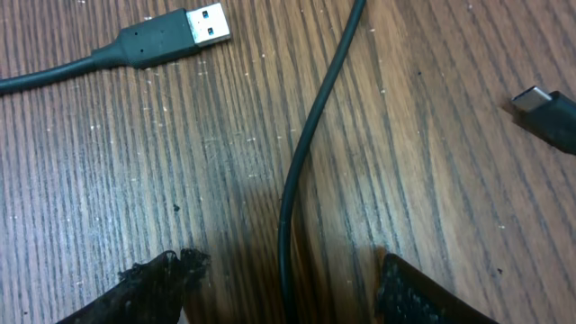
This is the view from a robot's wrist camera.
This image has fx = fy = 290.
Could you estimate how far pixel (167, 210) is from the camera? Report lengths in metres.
About 0.104 meters from the camera.
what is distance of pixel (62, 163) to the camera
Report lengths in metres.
That's 0.106 meters.
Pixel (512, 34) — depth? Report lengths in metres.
Somewhere near 0.110 meters.
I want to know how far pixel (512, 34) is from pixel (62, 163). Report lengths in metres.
That's roughly 0.175 meters.
